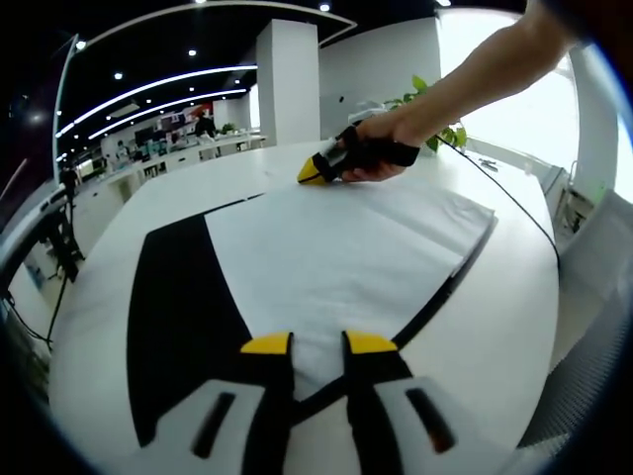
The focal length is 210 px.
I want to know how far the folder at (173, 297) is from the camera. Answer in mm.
148 millimeters
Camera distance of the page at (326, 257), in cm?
19 centimeters
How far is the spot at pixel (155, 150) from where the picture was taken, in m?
3.50 meters
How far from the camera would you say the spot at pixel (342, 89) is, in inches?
114 inches
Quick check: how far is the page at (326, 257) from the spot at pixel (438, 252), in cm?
11 centimeters
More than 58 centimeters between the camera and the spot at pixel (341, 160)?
nope
